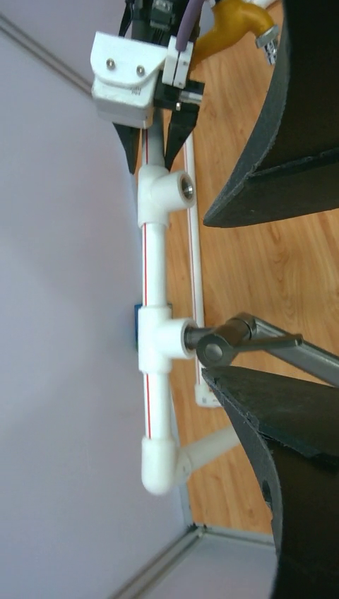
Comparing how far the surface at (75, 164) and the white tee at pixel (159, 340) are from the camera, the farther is the surface at (75, 164).
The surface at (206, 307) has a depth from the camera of 720mm.
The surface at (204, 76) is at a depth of 793mm.
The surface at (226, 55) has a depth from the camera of 757mm.
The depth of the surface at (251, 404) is 94mm.
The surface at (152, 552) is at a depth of 619mm.
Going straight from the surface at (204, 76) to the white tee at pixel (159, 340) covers 801mm.
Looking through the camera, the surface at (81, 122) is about 847mm away.
